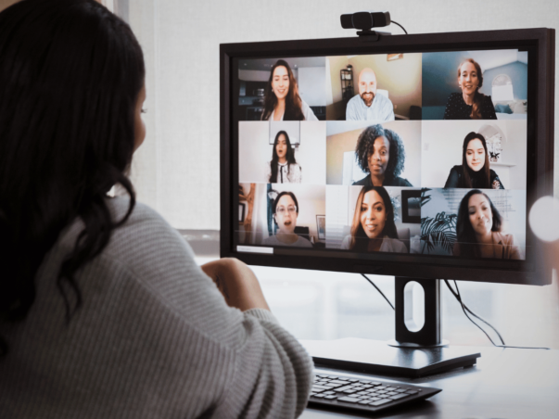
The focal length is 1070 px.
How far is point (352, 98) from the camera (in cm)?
187.5
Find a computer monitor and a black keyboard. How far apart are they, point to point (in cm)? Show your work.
Computer monitor: at (389, 156), depth: about 185.6 cm
Black keyboard: at (363, 393), depth: about 165.2 cm
Offset in the image plane: about 37.8 cm
Depth offset = 185.6 - 165.2 = 20.4 cm
Total distance = sqrt(offset in the image plane^2 + depth offset^2) = sqrt(37.8^2 + 20.4^2) = 43.0 cm
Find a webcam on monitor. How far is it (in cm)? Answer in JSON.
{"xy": [366, 23], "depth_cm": 185.7}
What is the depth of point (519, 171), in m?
1.79
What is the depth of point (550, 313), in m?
2.24
